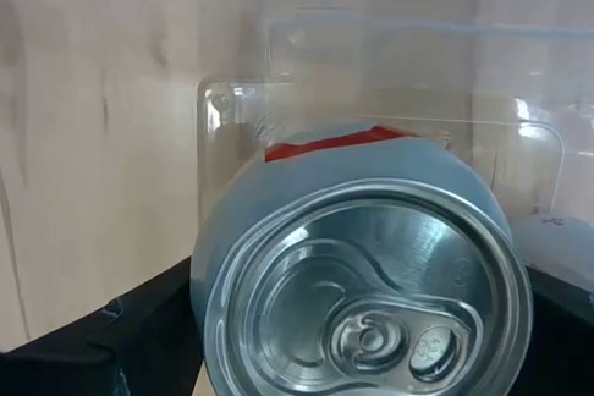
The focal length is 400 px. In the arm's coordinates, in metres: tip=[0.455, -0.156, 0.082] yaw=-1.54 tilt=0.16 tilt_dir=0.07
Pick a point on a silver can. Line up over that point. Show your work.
Silver can: at (359, 304)
Where the gripper would land: (349, 271)
Offset right in the image ≈ -0.001 m
Offset up in the image ≈ 0.005 m (measured parallel to the ground, though from here the point appears below the landing spot)
Image right, in the arm's axes = (cos(yaw), sin(yaw)) = (cos(-1.54), sin(-1.54)) = (0.031, -1.000)
Image up, in the arm's axes = (-sin(yaw), cos(yaw)) = (1.000, 0.031)
Move = offset right · image right + offset up · image up = -0.001 · (0.031, -1.000) + 0.005 · (1.000, 0.031) = (0.005, 0.001) m
Target = tip + move = (0.455, -0.156) + (0.005, 0.001) = (0.460, -0.155) m
Length of the move = √(0.005² + 0.001²) = 0.005 m
Already lined up (within 0.02 m)? 0.005 < 0.02, so yes
